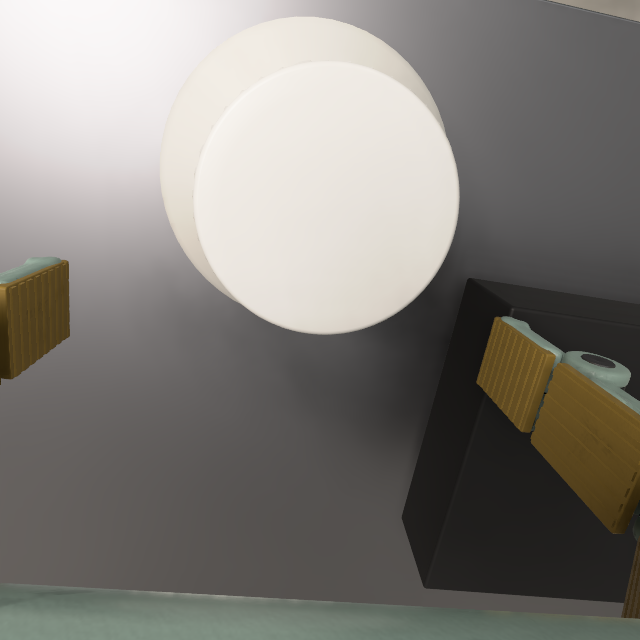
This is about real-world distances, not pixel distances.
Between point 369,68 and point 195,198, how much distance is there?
1.48 inches

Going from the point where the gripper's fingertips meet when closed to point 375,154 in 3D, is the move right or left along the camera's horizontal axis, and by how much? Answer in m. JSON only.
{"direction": "right", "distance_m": 0.024}

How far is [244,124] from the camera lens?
0.08m

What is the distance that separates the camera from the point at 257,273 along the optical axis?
0.09m

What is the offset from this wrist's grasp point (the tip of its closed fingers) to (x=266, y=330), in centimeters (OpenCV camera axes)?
(-2.4, 0.5, 12.7)

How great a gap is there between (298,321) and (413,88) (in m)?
0.10

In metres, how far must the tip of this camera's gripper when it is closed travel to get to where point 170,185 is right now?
0.07

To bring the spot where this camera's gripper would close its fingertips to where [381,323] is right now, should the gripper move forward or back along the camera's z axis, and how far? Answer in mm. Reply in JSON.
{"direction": "forward", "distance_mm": 131}

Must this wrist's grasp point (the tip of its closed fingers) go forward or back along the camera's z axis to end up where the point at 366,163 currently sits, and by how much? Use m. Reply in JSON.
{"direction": "back", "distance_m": 0.115}

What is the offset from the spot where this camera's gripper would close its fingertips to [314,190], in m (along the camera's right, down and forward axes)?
(0.013, -0.026, -0.114)

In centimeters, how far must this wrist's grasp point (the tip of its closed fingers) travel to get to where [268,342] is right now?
13.3

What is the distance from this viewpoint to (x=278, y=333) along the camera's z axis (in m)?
0.33

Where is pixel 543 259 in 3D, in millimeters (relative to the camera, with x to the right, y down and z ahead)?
(154, -42, 323)

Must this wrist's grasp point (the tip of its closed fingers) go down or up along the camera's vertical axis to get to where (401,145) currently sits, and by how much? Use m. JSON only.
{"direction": "up", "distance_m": 0.033}

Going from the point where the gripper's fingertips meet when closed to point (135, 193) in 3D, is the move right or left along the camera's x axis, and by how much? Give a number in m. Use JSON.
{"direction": "left", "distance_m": 0.101}

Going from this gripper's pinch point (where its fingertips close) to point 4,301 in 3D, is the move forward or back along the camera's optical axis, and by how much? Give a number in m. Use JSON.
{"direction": "back", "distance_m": 0.054}

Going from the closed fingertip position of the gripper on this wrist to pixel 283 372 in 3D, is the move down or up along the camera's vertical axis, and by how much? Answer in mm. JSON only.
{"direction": "down", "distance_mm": 36}

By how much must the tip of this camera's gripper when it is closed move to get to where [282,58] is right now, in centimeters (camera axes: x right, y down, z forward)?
(0.3, -7.8, -6.4)

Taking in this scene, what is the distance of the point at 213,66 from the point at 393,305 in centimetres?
10.7

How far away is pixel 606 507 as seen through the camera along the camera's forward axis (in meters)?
0.13
